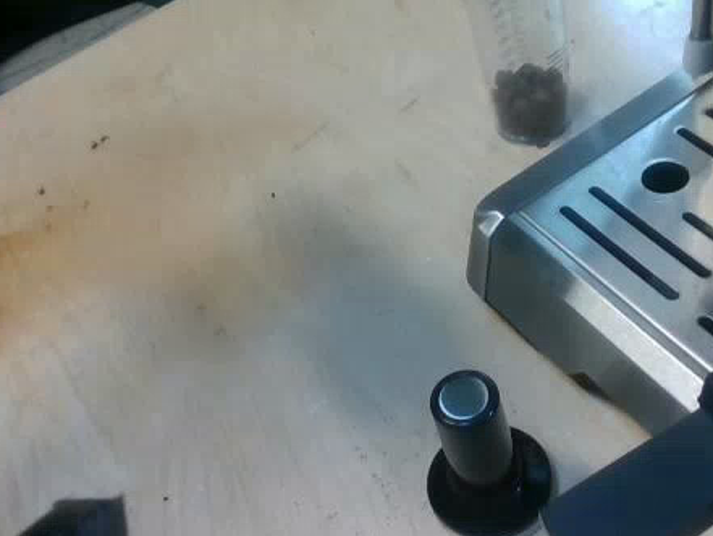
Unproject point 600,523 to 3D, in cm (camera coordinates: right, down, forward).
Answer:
(5.2, 5.4, 20.5)

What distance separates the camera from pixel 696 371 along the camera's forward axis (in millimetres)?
340

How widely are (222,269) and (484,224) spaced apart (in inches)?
6.21

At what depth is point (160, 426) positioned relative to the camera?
0.455 m

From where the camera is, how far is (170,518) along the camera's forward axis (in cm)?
42.0

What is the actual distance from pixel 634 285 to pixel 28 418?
29.0 cm

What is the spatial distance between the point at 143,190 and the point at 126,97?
9.1 centimetres

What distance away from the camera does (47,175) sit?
60.0 cm

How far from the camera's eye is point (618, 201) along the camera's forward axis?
15.71 inches

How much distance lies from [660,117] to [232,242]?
0.739ft

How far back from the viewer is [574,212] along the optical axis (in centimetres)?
40.1

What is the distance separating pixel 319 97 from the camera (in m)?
0.585

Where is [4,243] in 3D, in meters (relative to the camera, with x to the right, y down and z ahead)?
(-0.196, -0.013, 0.569)

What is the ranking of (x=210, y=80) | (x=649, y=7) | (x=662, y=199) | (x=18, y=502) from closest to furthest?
(x=662, y=199), (x=18, y=502), (x=649, y=7), (x=210, y=80)

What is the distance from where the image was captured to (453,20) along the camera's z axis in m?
0.603

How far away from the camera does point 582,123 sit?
0.517 m

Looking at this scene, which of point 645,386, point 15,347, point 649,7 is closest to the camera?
point 645,386

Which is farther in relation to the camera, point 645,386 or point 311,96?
point 311,96

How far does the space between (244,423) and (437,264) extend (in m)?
0.119

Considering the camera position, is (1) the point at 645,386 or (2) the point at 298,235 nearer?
(1) the point at 645,386

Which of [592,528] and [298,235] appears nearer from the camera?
[592,528]

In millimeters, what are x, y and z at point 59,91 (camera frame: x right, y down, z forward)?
(-189, -112, 655)

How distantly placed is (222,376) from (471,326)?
119mm
